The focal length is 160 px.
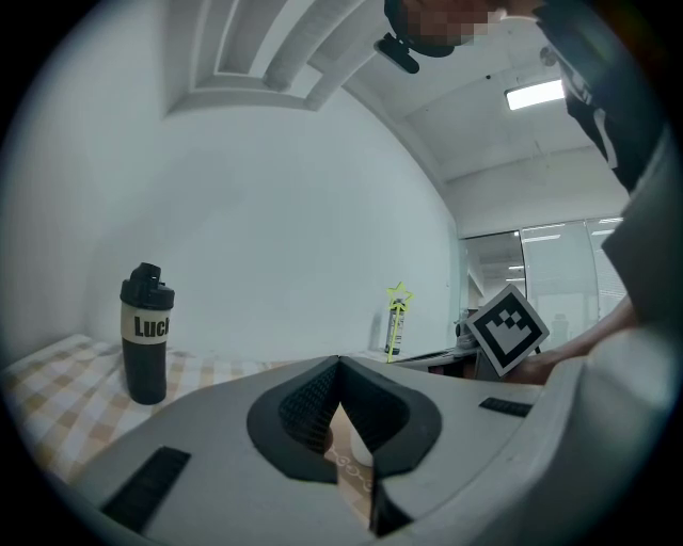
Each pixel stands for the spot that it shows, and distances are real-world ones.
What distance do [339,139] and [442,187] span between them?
2518mm

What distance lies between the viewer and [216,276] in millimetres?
377

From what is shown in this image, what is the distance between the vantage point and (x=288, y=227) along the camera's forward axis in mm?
522

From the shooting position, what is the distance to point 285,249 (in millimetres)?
512

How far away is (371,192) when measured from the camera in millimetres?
822

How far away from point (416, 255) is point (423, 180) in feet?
2.87

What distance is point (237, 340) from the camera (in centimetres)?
39.7

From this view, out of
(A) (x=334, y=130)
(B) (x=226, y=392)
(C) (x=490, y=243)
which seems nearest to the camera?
(B) (x=226, y=392)

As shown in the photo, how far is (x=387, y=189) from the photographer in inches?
36.58

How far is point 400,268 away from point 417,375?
93.4cm

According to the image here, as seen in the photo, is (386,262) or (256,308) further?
(386,262)

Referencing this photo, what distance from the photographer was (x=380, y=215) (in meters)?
0.85

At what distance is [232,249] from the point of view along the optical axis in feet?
1.34

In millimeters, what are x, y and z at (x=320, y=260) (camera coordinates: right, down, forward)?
(-82, -46, 595)

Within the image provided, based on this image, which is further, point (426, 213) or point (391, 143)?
point (426, 213)

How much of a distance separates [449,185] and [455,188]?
0.406 ft

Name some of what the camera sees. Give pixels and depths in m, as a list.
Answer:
- star stick (398,306): 0.731 m

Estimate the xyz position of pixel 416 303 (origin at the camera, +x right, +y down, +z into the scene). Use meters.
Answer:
(0.522, 0.215, 1.063)
